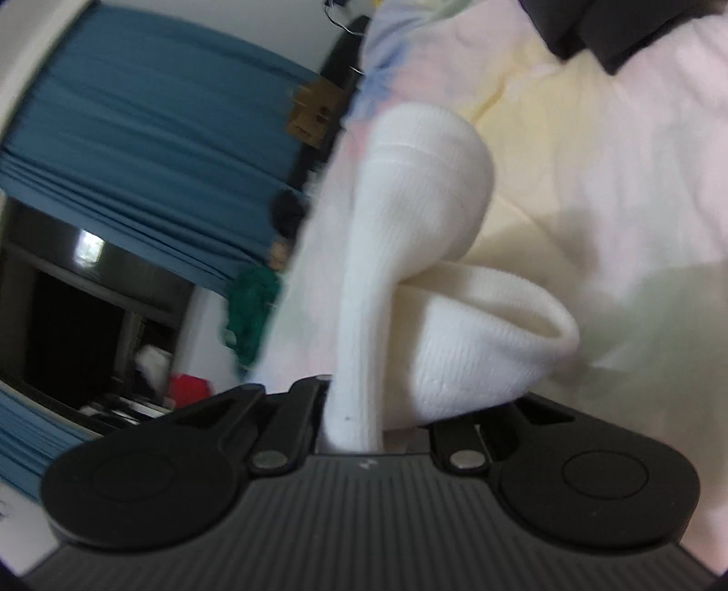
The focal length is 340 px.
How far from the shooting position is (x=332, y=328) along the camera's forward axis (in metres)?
0.456

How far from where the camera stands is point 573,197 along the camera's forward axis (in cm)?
19.5

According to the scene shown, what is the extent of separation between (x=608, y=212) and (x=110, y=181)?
193.4 cm

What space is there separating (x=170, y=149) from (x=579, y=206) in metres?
1.854

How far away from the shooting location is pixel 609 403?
139mm

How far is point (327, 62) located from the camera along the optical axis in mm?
1411

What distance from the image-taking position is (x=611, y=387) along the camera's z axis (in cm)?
14.1

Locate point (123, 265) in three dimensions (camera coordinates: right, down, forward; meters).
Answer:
(-1.430, -0.123, 1.559)

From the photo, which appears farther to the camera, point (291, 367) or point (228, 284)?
point (228, 284)

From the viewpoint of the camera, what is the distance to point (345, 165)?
61.7cm

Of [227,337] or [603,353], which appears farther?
[227,337]

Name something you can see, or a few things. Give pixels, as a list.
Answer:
- cuff (437, 254)

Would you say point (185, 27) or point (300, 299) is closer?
point (300, 299)

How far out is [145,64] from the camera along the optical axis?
4.156ft

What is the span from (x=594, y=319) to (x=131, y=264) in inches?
81.79

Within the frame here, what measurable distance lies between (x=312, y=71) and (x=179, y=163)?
96.7cm

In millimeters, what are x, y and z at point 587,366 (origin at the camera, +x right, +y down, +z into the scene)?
(122, 45, 159)

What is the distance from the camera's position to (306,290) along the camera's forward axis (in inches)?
22.37
